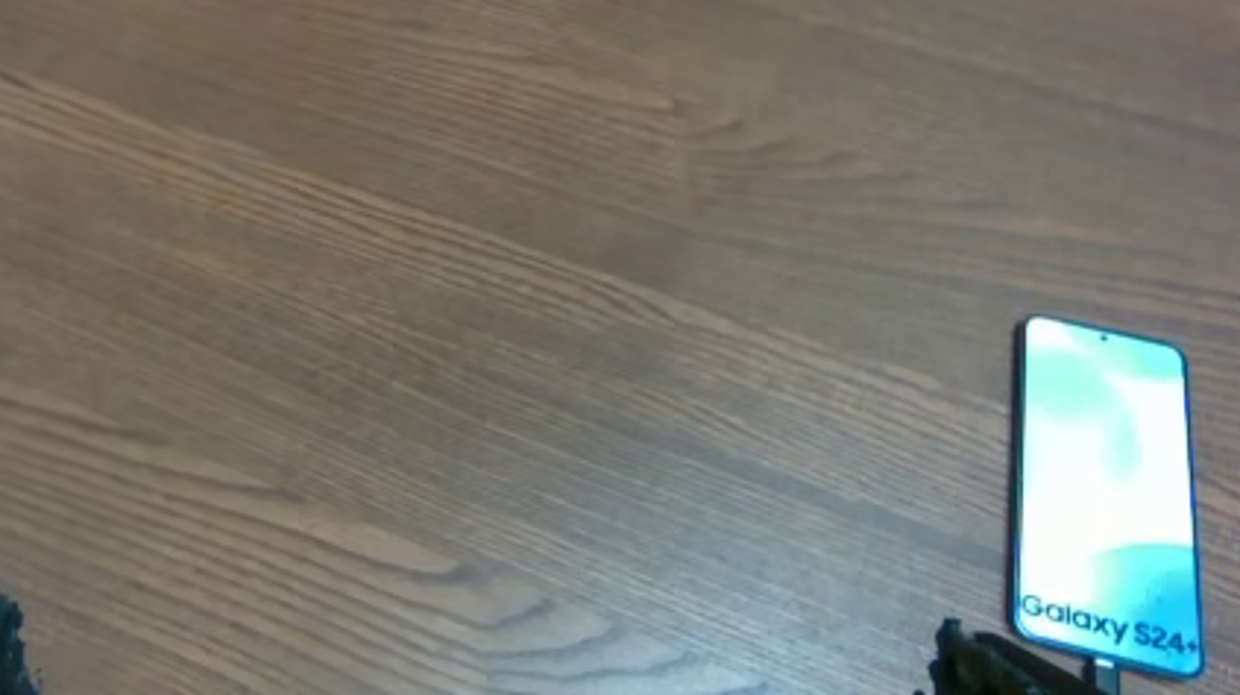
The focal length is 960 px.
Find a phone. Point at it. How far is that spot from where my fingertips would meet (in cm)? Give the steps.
Where the fingertips would meet: pixel (480, 670), depth ≈ 9.5 cm
Phone: pixel (1109, 590), depth ≈ 40.0 cm
Ahead = object depth - fingertip depth = 40.0 - 9.5 = 30.5 cm
Right of the fingertips ≈ 26.4 cm
Down from the fingertips ≈ 7.5 cm
Total distance = √(ahead² + right² + down²) = √(30.5² + 26.4² + 7.5²) = 41.0 cm
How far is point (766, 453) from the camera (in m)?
0.435
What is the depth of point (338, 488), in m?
0.428
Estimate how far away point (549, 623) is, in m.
0.401
